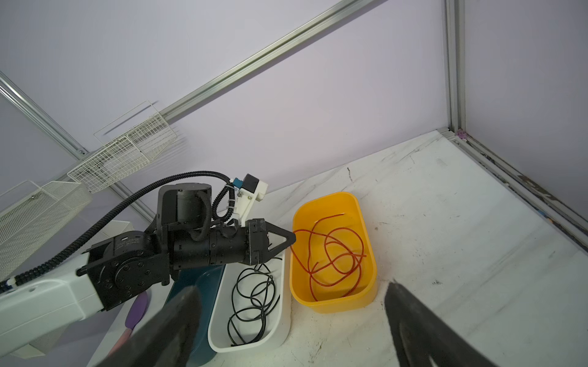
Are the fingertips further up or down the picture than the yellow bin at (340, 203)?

down

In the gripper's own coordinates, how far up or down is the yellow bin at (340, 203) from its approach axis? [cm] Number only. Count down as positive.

20.3

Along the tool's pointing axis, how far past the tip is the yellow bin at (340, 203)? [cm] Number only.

37.9

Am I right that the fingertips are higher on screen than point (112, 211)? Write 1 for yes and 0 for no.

0

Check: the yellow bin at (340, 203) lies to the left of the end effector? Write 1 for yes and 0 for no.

0

